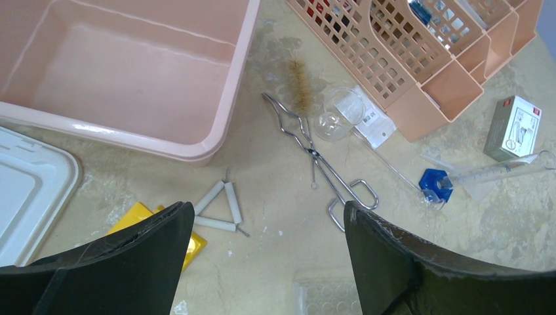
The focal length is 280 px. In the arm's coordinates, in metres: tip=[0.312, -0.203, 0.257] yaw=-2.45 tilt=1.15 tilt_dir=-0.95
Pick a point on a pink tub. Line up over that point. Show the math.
Pink tub: at (120, 68)
Spot straight below the gripper: (247, 233)
Offset right in the image ≈ -0.188 m
Offset up in the image ≈ 0.224 m
Image right, in the arm's axes = (cos(yaw), sin(yaw)) = (cos(-2.45), sin(-2.45)) = (-0.770, -0.638)
Image up, in the arm's axes = (-sin(yaw), cos(yaw)) = (0.638, -0.770)
Move = offset right × image right + offset up × image up = -0.188 × (-0.770, -0.638) + 0.224 × (0.638, -0.770) = (0.288, -0.053) m
Target = tip + move = (0.312, -0.203) + (0.288, -0.053) = (0.600, -0.256) m
Length of the move = √(0.288² + (-0.053)²) = 0.293 m
Lined up before moving (within 0.02 m)? 0.293 ≥ 0.02, so no
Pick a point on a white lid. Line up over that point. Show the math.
White lid: at (39, 167)
Spot straight below the gripper: (247, 233)
Offset right in the image ≈ -0.256 m
Offset up in the image ≈ 0.075 m
Image right, in the arm's axes = (cos(yaw), sin(yaw)) = (cos(-2.45), sin(-2.45)) = (-0.770, -0.638)
Image up, in the arm's axes = (-sin(yaw), cos(yaw)) = (0.638, -0.770)
Move = offset right × image right + offset up × image up = -0.256 × (-0.770, -0.638) + 0.075 × (0.638, -0.770) = (0.245, 0.106) m
Target = tip + move = (0.312, -0.203) + (0.245, 0.106) = (0.557, -0.097) m
Length of the move = √(0.245² + 0.106²) = 0.267 m
Lined up before moving (within 0.02 m)? 0.267 ≥ 0.02, so no
